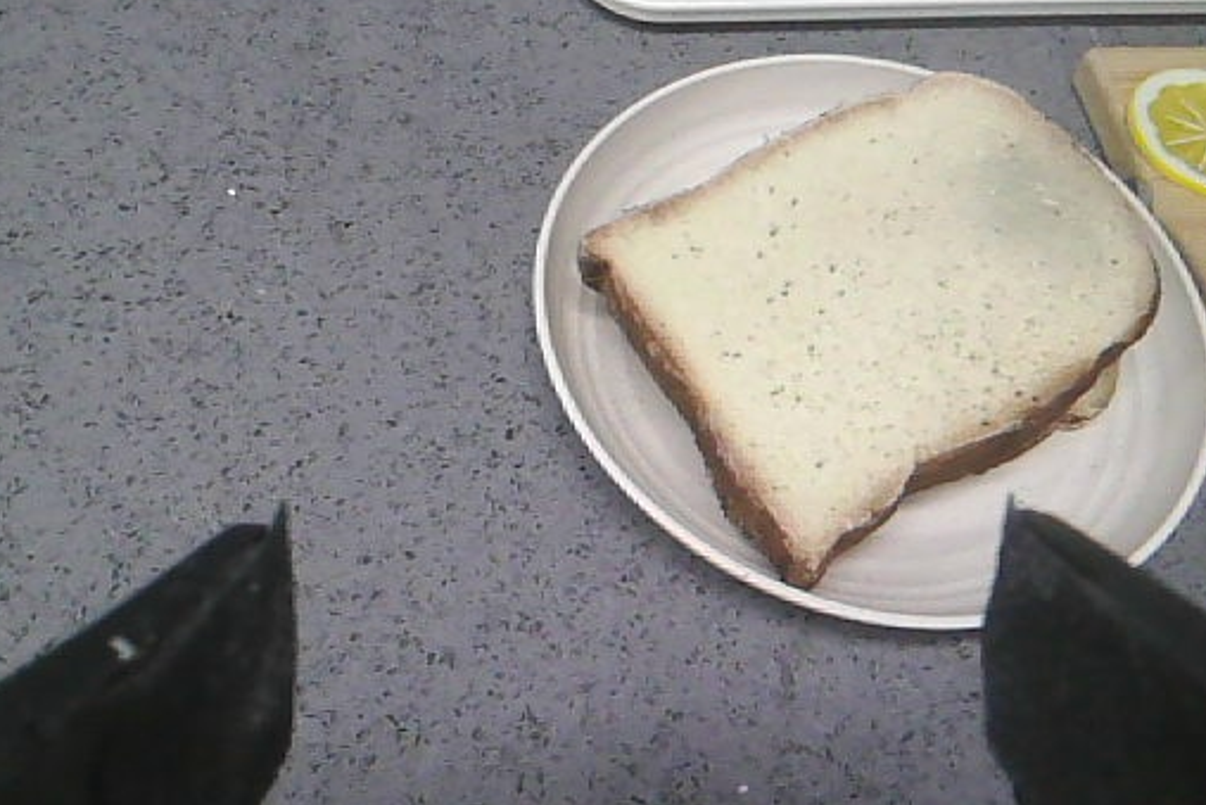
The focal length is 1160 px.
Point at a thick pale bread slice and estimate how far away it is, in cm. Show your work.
Pixel: (889, 300)
Endpoints: (792, 134), (992, 463)
Size in pixels = √((992 - 792)² + (463 - 134)²) = 385 px
Physical size ≈ 10.7 cm
Depth = focal length × physical size / size in pixels = 1160 × 10.7 / 385 = 32.2 cm
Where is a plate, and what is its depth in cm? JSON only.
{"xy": [1121, 478], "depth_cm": 33.7}
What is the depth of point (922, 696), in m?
0.302
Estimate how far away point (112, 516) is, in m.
0.305
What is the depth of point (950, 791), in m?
0.289
